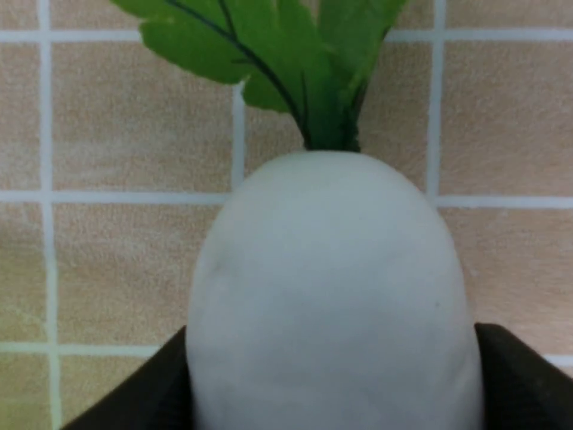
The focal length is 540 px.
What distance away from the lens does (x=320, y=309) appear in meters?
0.076

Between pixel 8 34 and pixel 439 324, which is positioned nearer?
pixel 439 324

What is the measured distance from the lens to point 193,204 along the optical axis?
162 millimetres

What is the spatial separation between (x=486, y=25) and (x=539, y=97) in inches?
0.98

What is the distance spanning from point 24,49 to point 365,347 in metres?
0.141

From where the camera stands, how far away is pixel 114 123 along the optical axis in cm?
16.2

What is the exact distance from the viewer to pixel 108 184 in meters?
0.164

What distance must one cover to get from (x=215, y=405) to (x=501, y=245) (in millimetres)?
103

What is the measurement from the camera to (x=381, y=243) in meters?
0.080

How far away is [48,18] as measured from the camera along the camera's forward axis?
0.162m

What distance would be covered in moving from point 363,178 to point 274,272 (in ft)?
0.072

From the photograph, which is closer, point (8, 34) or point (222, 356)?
point (222, 356)

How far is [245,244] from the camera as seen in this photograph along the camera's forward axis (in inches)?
3.37

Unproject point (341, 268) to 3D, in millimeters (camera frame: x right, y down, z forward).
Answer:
(8, 8, 77)

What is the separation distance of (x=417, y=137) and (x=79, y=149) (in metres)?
0.098

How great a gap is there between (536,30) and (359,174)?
9.4 cm

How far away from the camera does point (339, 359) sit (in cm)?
7.4

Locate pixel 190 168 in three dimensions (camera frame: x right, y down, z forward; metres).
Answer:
(-0.028, -0.014, 0.161)

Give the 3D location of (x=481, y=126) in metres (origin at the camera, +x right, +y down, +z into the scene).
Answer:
(0.056, -0.025, 0.152)

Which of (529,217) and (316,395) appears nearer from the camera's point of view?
(316,395)

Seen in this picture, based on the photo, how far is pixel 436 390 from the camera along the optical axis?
7.7cm
